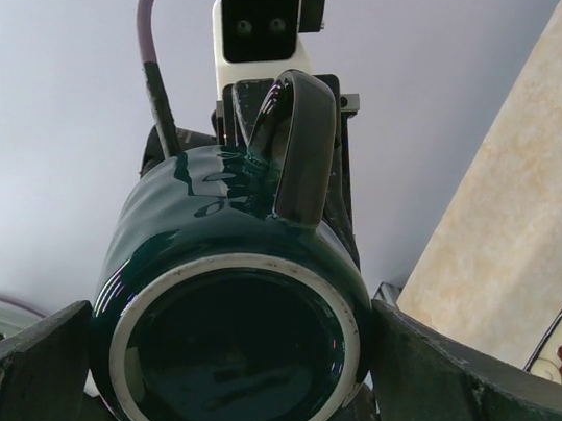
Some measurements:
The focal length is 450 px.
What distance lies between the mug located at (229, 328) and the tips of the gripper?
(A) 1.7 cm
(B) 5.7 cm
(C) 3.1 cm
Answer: C
